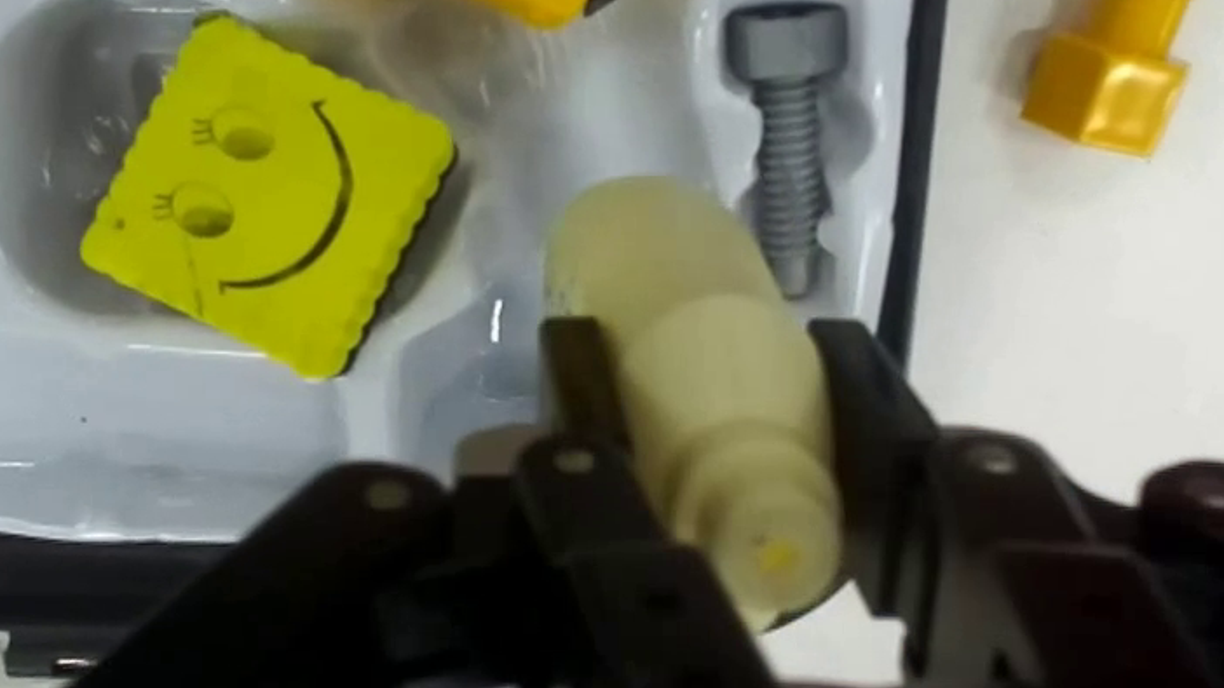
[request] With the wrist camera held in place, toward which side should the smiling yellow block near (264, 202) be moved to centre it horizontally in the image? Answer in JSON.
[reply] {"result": "right"}
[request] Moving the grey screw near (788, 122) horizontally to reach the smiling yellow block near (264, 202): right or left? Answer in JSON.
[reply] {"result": "left"}
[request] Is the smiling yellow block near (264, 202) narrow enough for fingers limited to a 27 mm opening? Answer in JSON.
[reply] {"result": false}
